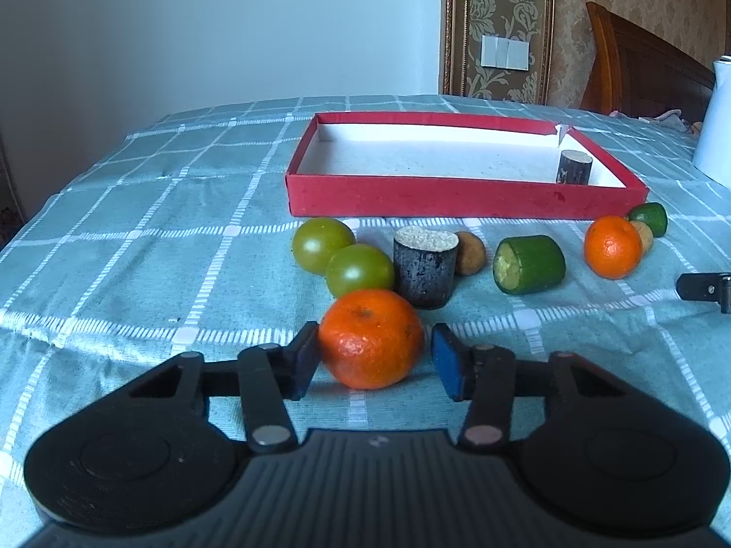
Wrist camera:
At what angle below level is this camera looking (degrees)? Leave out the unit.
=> 39
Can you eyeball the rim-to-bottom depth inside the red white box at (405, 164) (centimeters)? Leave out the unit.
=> 3.2
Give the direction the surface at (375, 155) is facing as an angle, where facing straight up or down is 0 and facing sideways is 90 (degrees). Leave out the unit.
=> 1
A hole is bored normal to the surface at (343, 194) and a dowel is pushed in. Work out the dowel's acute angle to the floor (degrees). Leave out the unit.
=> 6
